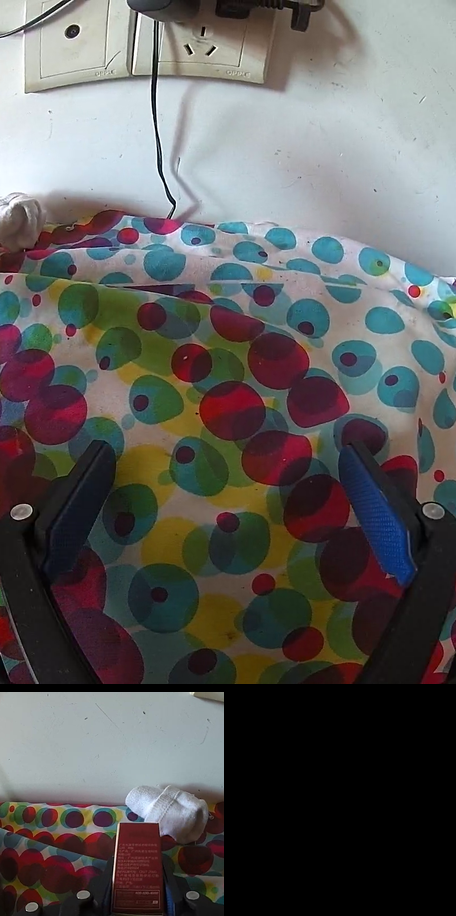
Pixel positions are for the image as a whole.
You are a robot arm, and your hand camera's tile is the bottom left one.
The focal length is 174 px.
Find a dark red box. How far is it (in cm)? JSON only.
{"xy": [137, 869], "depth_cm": 9.4}
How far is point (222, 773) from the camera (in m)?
0.157
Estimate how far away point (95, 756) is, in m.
0.153
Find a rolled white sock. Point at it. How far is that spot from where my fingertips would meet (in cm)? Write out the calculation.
Where the fingertips would meet: pixel (137, 860), depth ≈ 13.1 cm
Rolled white sock: pixel (173, 815), depth ≈ 13.4 cm
Ahead = object depth − fingertip depth = 13.4 − 13.1 = 0.3 cm
Right of the fingertips ≈ 2.8 cm
Down from the fingertips ≈ -3.5 cm
Straight-line distance = √(ahead² + right² + down²) = √(0.3² + 2.8² + (-3.5)²) = 4.5 cm
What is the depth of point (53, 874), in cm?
12.6
